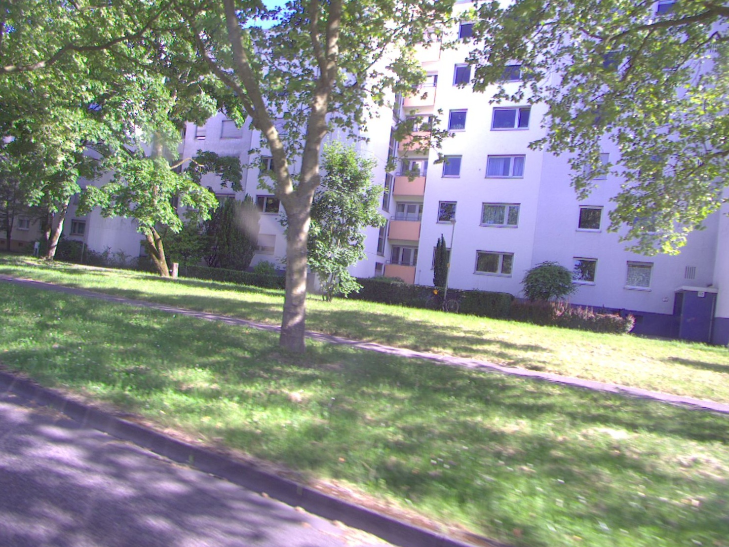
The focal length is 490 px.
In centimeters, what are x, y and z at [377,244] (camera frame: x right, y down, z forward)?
(85, -171, 3033)

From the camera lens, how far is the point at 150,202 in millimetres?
21995

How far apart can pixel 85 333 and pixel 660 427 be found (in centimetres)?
888

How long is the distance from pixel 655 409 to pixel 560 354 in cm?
524

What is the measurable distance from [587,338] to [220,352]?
1360 centimetres

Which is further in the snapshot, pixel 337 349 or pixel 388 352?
pixel 388 352

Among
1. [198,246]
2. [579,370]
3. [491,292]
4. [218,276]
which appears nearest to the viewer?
[579,370]

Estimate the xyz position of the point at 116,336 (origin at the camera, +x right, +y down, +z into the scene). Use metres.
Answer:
(-4.04, 1.00, 7.95)

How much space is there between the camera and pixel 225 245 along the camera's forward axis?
104ft

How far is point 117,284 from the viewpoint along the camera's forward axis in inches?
762

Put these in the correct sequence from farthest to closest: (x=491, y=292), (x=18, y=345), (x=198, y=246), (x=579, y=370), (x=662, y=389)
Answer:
(x=198, y=246) → (x=491, y=292) → (x=579, y=370) → (x=662, y=389) → (x=18, y=345)

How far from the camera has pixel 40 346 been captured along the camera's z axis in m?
6.36

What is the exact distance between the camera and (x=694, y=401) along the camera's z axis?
997 cm

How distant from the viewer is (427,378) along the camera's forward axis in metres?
8.30

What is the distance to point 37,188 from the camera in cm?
2382

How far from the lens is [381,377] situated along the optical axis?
795 cm

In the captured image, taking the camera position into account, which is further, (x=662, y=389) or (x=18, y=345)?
(x=662, y=389)

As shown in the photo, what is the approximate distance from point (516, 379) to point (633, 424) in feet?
8.59

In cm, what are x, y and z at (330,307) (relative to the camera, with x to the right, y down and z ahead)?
(-128, 126, 1852)

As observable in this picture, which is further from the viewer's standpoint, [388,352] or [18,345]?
[388,352]

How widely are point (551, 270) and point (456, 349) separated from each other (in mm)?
14082

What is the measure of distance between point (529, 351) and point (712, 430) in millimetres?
6643

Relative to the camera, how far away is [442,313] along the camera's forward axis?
813 inches
